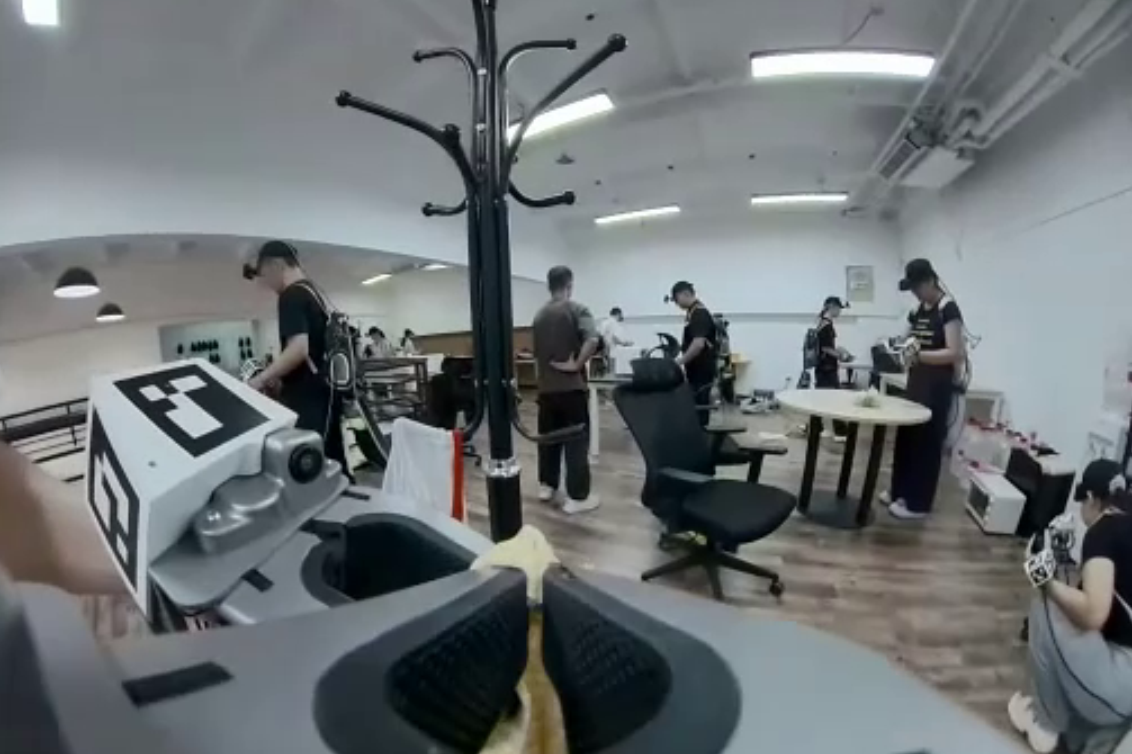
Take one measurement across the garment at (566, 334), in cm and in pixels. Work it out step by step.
True size ~ 54.3 cm
Opposite edges: (566, 300), (566, 390)
Apparent size = 390 - 300 = 90 px
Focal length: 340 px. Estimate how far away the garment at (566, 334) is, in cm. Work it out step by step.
Depth = focal length * true size / apparent size = 340 * 54.3 / 90 = 205.1 cm
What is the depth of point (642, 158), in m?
3.68
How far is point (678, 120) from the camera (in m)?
2.83
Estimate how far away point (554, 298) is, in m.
2.08
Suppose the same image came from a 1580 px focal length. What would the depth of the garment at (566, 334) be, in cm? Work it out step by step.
Depth = focal length * true size / apparent size = 1580 * 54.3 / 90 = 953.3 cm
